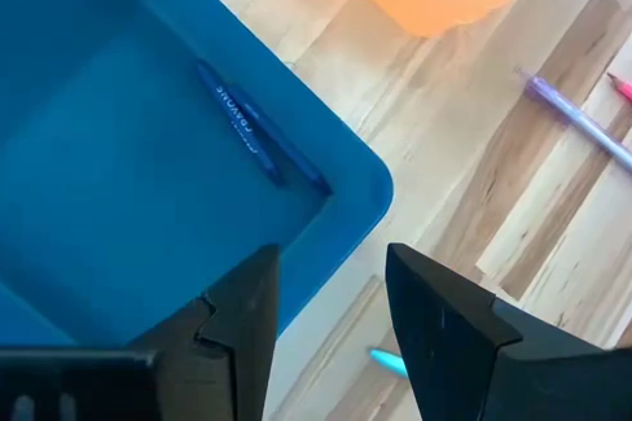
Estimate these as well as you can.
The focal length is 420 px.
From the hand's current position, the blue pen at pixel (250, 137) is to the left.
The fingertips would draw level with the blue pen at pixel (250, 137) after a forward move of 0.151 m.
